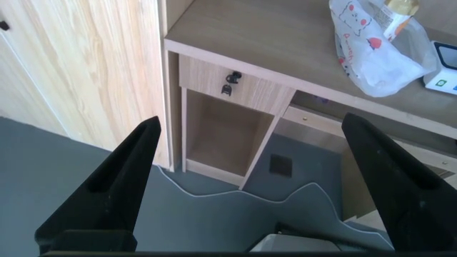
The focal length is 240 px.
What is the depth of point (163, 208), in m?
0.997
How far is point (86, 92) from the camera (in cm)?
73.2
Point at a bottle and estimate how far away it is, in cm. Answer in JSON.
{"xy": [393, 17], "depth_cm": 52.3}
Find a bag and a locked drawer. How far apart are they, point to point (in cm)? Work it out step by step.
Bag: pixel (383, 64), depth ≈ 47.9 cm
Locked drawer: pixel (258, 93), depth ≈ 58.8 cm
Gap in the image plane ≈ 24.7 cm
Depth gap = 58.8 - 47.9 = 10.9 cm
Straight-line distance = sqrt(gap in the image plane^2 + depth gap^2) = sqrt(24.7^2 + 10.9^2) = 27.0 cm
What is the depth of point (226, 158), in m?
1.037
